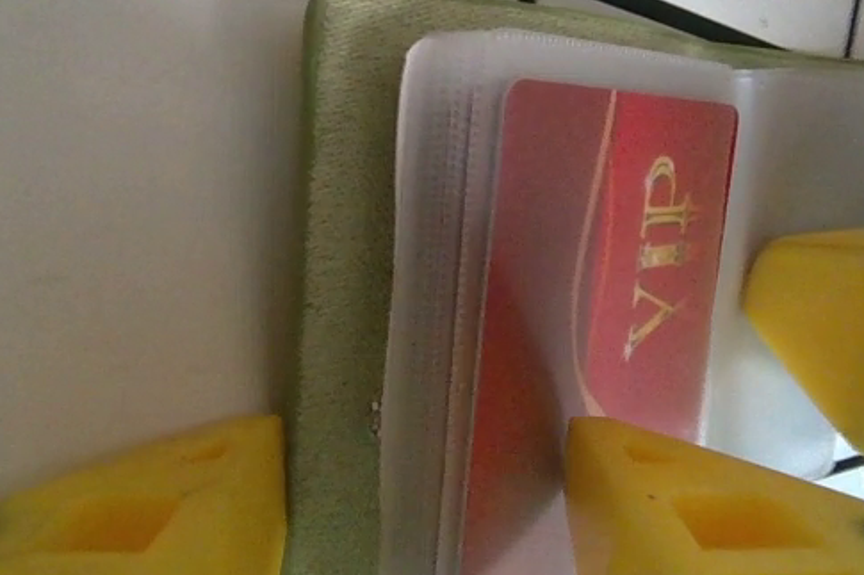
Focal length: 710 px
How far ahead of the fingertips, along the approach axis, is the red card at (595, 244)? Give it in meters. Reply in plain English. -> Looking down the gripper's axis, the fingertips are behind the red card at (595, 244) by 0.012 meters.
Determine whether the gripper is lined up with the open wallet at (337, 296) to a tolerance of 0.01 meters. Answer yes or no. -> no
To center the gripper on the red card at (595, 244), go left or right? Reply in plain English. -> For alignment with the red card at (595, 244), the direction of travel is right.
